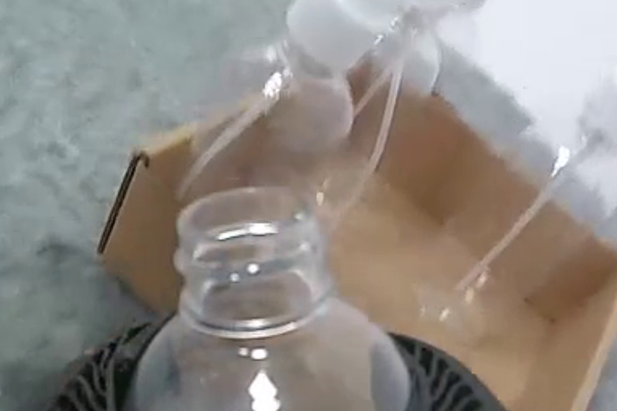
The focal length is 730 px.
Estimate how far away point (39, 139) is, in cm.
28.5
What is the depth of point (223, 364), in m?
0.103
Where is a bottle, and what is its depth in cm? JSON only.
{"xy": [270, 410], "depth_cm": 10.0}
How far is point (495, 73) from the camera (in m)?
0.456
